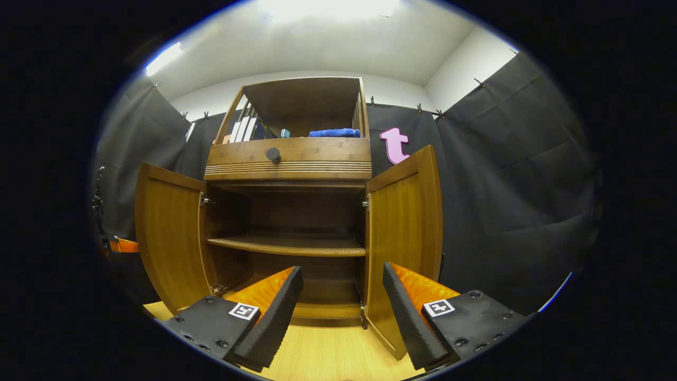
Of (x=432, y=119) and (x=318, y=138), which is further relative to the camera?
(x=432, y=119)

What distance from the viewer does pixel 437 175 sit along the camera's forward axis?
211 millimetres

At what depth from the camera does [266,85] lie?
0.64m

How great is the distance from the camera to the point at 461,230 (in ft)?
2.81

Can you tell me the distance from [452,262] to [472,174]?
0.66m

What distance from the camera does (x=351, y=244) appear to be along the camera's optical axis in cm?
61.4

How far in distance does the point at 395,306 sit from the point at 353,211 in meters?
0.79

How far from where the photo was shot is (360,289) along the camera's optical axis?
1.908 ft

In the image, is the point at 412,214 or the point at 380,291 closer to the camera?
the point at 412,214

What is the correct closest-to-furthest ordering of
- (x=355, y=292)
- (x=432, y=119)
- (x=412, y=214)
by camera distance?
(x=412, y=214)
(x=355, y=292)
(x=432, y=119)

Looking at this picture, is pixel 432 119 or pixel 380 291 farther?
pixel 432 119

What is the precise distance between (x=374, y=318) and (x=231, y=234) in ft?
2.20

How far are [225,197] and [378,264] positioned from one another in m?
0.64

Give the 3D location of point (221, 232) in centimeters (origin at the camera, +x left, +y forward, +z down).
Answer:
(47.5, 54.8, 17.2)

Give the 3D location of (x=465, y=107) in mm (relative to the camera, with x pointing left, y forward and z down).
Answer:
(-903, 810, -713)

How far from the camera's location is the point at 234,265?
603 millimetres

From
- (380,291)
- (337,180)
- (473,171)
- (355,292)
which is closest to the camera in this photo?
(380,291)

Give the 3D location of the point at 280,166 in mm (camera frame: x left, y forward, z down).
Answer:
(178, 482, -95)

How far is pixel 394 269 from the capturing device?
5.03 inches

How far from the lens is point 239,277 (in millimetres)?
621

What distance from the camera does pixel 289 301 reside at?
9.7 centimetres

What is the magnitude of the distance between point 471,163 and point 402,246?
0.97 metres

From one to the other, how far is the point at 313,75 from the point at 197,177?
2.01 meters
